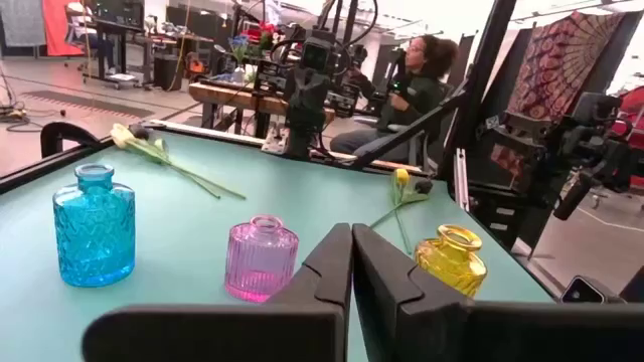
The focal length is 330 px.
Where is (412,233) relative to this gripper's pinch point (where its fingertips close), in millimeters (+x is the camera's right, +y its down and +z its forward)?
(138, 65, 440)

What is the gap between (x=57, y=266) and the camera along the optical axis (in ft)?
1.066

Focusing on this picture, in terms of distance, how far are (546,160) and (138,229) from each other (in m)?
0.849

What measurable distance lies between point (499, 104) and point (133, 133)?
129.82 inches

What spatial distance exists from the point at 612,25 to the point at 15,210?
3.003 m

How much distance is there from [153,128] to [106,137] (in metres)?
0.131

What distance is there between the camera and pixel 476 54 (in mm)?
732

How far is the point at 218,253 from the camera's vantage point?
39.8 cm

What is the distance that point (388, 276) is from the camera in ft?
0.227

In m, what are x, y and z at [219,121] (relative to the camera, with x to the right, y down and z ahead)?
(-0.660, -0.396, 2.065)

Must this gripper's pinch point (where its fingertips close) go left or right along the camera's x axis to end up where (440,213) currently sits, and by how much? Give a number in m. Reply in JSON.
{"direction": "right", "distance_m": 0.222}

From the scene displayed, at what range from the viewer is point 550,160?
76.4 centimetres

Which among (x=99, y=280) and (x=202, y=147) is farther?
(x=202, y=147)

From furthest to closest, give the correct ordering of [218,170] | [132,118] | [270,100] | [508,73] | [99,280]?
[132,118], [508,73], [270,100], [218,170], [99,280]

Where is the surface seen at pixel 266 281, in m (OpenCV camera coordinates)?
(-0.058, 0.098, 0.326)

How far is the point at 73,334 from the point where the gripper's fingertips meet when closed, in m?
0.285

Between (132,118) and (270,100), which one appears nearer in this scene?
(270,100)

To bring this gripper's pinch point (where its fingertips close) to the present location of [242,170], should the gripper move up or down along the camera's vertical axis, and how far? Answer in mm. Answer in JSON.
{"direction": "up", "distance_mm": 46}

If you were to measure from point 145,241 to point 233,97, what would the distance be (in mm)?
1475

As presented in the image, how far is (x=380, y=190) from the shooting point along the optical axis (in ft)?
2.316

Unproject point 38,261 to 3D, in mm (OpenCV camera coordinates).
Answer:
(-289, 79, 327)

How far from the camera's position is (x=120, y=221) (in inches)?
12.39

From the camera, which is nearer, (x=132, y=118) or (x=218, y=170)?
(x=218, y=170)

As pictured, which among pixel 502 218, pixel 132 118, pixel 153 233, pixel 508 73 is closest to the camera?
pixel 153 233

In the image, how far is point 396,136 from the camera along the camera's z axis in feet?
2.497

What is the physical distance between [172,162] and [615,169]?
79.1cm

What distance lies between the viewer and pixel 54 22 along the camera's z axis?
4728 millimetres
